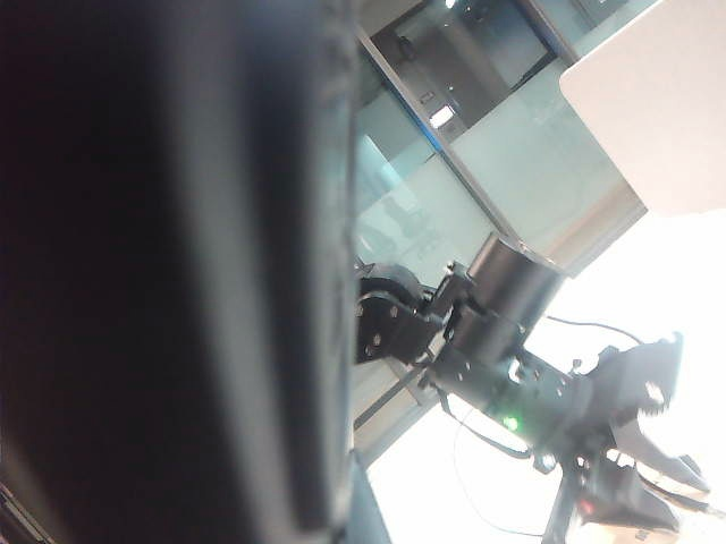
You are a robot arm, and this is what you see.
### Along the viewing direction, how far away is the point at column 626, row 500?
31.1 centimetres.

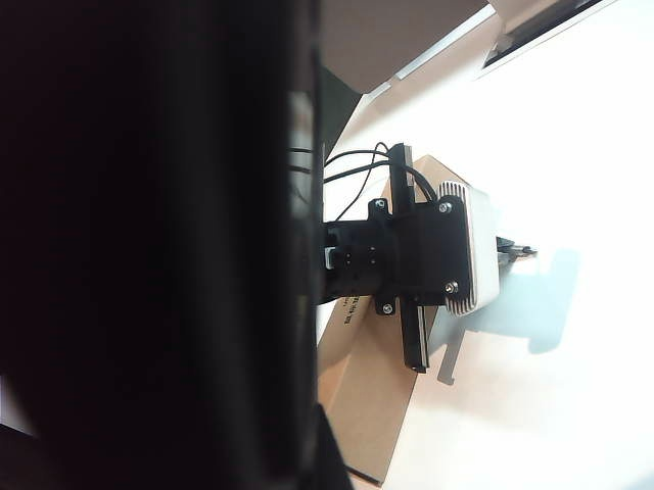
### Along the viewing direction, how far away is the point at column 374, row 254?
31.6 centimetres.

